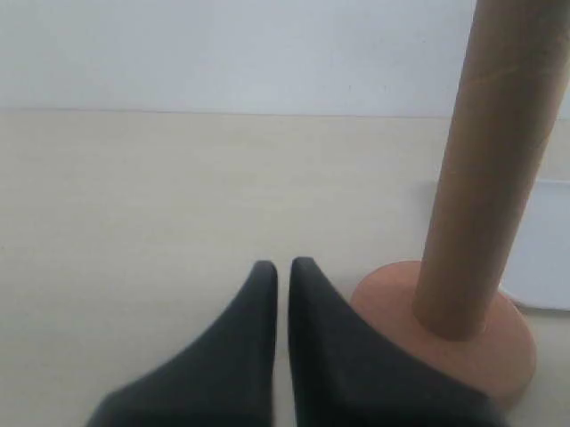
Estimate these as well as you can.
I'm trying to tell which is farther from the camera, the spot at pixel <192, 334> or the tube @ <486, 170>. The spot at pixel <192, 334>.
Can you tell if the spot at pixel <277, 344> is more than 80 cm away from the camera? No.
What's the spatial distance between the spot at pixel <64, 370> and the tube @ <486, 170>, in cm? Approximately 30 cm.
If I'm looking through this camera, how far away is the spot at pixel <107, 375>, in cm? Approximately 30 cm.
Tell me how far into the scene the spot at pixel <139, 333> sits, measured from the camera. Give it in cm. Approximately 33 cm.
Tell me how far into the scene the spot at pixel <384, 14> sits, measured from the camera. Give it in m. Approximately 0.60 m.
